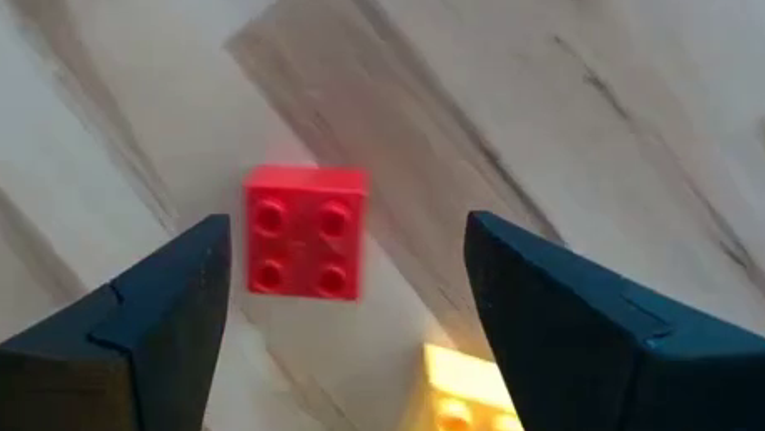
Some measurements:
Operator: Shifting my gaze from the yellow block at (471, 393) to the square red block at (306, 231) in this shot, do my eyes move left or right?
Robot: Left.
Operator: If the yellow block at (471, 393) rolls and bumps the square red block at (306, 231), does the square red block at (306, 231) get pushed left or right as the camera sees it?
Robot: Left.
